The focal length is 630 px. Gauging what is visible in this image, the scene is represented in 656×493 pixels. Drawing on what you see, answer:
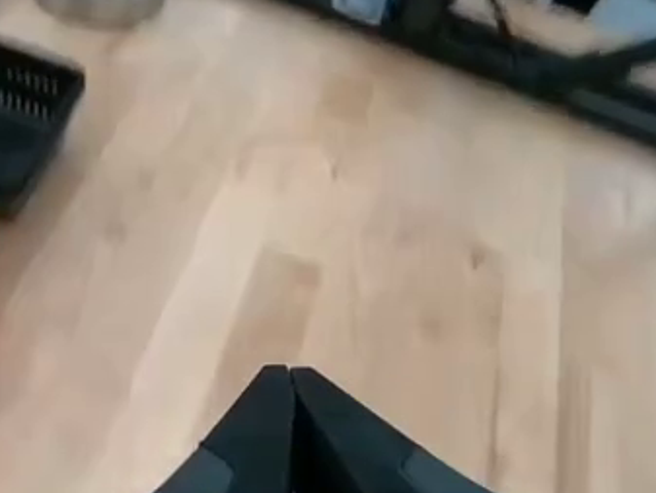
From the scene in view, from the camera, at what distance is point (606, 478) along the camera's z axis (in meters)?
0.443

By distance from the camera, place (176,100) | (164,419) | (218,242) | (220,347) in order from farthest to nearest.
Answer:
1. (176,100)
2. (218,242)
3. (220,347)
4. (164,419)

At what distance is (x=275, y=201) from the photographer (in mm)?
484

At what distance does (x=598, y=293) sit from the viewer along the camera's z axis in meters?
0.539

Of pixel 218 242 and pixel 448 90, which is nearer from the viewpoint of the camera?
pixel 218 242

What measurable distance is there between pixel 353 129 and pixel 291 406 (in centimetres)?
48.7

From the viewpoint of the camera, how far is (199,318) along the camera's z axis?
0.408m

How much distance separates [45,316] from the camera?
0.373m

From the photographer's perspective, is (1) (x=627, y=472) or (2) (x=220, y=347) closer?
(2) (x=220, y=347)

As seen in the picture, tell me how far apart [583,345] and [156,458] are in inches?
12.98

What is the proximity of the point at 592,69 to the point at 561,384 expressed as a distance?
0.312 m

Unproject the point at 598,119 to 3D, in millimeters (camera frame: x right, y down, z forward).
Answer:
(257, -121, 662)

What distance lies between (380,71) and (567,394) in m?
0.326

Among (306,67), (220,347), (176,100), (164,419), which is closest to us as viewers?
(164,419)

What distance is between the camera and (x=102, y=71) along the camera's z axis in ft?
1.641

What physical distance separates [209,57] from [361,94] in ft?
0.457

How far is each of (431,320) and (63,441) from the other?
266 millimetres

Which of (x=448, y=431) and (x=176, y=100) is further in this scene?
(x=176, y=100)

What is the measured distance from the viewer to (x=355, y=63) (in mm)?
606

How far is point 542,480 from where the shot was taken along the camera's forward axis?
42.6cm

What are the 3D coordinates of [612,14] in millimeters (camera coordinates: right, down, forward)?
(346, -285, 857)

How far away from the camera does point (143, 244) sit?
425mm

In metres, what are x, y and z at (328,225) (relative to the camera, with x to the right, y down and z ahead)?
(-0.002, -0.016, 0.488)
